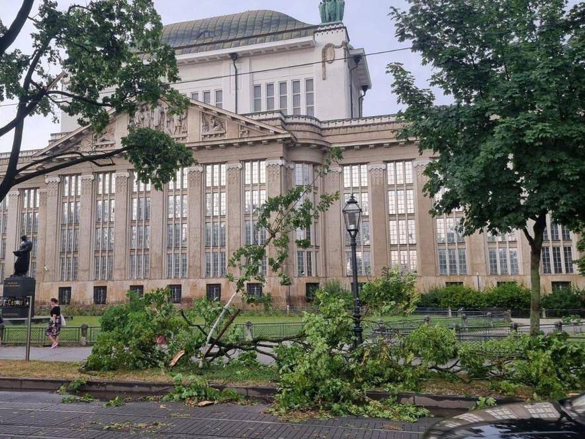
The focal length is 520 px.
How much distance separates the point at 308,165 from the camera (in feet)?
148

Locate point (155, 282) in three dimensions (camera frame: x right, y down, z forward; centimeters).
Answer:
(-1206, 552, 4452)

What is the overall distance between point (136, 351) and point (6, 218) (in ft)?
152

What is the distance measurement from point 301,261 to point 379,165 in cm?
1075

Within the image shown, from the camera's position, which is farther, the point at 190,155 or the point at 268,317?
the point at 268,317

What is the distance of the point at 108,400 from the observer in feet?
32.0

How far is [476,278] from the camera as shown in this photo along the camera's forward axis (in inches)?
1704

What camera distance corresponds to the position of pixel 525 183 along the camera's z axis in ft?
37.3

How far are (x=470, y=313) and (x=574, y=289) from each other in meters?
12.7

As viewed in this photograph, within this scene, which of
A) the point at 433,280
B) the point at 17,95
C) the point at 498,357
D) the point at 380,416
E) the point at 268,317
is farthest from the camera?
the point at 433,280

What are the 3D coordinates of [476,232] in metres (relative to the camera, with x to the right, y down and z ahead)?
(13.68, 0.99, 39.37)

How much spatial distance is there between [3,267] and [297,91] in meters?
34.2

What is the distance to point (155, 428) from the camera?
24.3 feet

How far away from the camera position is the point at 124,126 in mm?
46035

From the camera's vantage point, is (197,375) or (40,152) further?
(40,152)

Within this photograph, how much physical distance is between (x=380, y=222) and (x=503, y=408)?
4086 cm

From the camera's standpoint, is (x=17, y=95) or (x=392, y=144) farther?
(x=392, y=144)

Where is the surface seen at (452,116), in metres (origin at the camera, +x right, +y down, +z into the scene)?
(3.59, -2.32, 11.84)

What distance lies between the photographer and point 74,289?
4594cm

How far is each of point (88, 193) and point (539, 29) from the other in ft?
142

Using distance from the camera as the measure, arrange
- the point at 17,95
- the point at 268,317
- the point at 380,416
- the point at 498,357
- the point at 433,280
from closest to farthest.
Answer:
the point at 380,416 < the point at 498,357 < the point at 17,95 < the point at 268,317 < the point at 433,280

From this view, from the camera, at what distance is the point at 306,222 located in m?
13.0

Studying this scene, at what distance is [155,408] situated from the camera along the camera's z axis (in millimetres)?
8847
